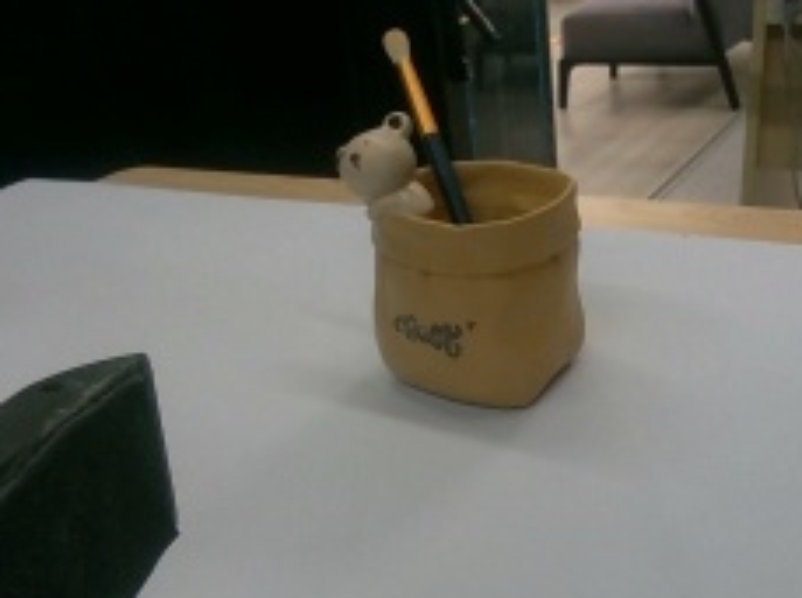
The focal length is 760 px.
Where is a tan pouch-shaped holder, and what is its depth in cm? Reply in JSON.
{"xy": [481, 323], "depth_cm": 27.6}
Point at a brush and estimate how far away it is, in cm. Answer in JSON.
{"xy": [397, 47], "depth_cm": 31.1}
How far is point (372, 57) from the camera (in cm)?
145.3
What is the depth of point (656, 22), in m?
3.055
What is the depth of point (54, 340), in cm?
39.9
